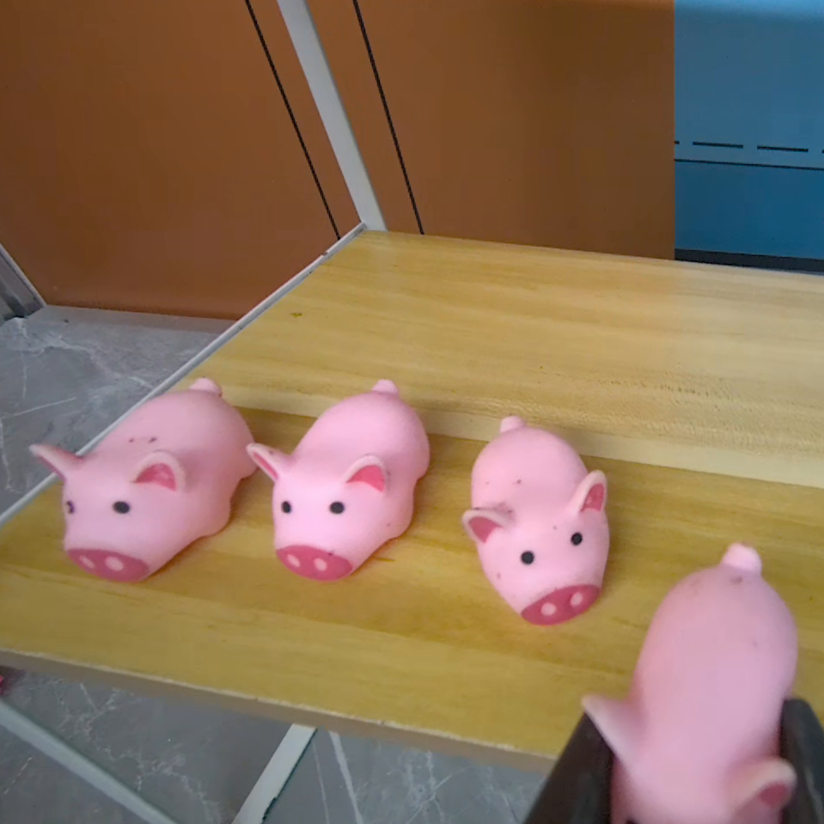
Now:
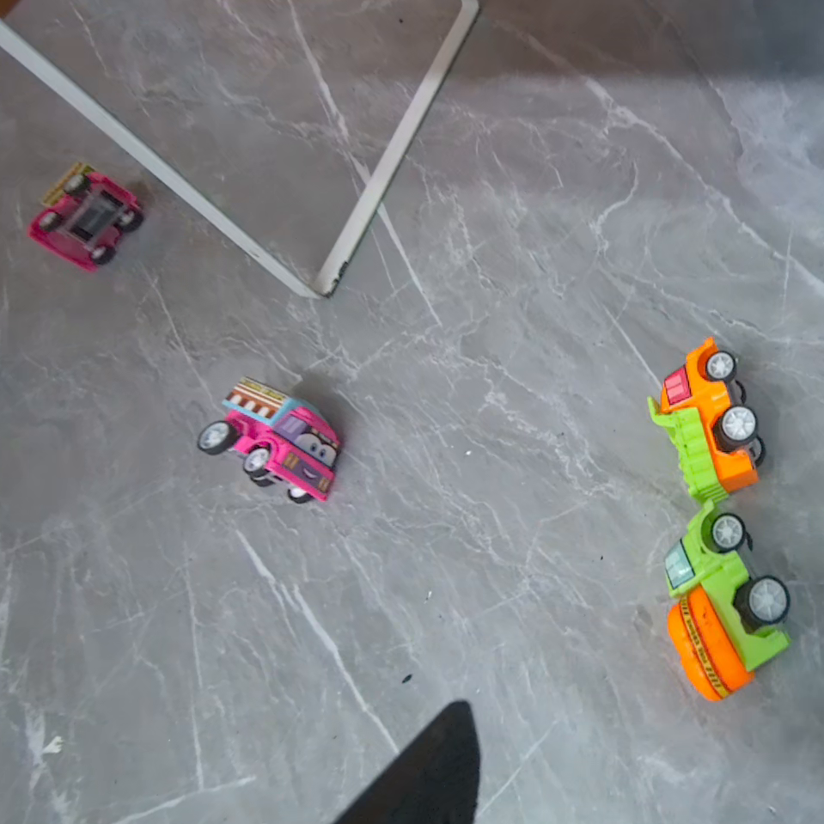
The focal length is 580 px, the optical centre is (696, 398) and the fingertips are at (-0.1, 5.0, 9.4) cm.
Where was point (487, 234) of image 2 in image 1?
[454, 764]
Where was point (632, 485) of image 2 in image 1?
out of view
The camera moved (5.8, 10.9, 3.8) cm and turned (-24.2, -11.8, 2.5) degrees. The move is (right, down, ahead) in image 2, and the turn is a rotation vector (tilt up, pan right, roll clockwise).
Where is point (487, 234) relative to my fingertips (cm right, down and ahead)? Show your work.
Match in image 1: (454, 764)
Lens distortion: small, but non-square pixels can throw off triangulation
Depth ≈ 28.3 cm
Right of the camera ≈ -10.2 cm
Down from the camera ≈ -7.5 cm
Offset = (right, down, depth) − fingertips = (-10.2, -7.5, 28.3) − (-0.1, 5.0, 9.4) = (-10.1, -12.5, 18.9) cm
If I closed now, would that point be between the fingertips? no
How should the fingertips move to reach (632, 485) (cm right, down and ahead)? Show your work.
Match in image 1: out of view, so can't triangulate
Depth ≈ 21.9 cm
Right of the camera ≈ -2.4 cm
Down from the camera ≈ 3.1 cm
Offset = (right, down, depth) − fingertips = (-2.4, 3.1, 21.9) − (-0.1, 5.0, 9.4) = (-2.3, -1.9, 12.5) cm
If I closed now, would that point be between the fingertips? no
